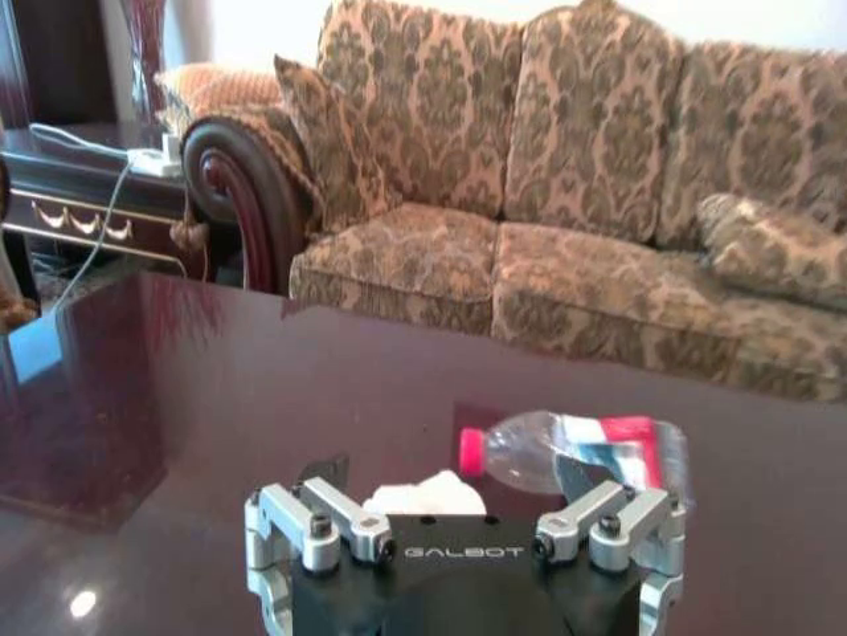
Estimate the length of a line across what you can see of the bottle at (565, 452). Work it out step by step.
Physical size ≈ 22.9 cm
Edge pixels: (459, 450), (685, 456)
Size in the image = √((685 − 459)² + (456 − 450)²) = 226 px
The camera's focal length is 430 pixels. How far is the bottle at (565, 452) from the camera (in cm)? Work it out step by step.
Depth = focal length × physical size / size in the image = 430 × 22.9 / 226 = 43.6 cm
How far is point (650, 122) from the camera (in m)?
1.525
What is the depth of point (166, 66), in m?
2.052
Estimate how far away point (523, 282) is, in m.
1.091
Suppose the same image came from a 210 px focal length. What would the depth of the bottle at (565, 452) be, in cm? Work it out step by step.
Depth = focal length × physical size / size in the image = 210 × 22.9 / 226 = 21.3 cm
